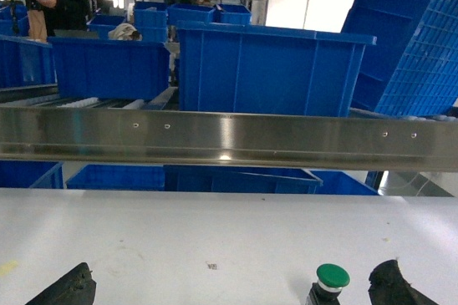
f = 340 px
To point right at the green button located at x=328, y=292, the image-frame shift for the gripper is down.
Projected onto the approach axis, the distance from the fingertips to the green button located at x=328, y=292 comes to 20.3 cm.
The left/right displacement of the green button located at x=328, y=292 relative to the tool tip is 13.2 cm right.
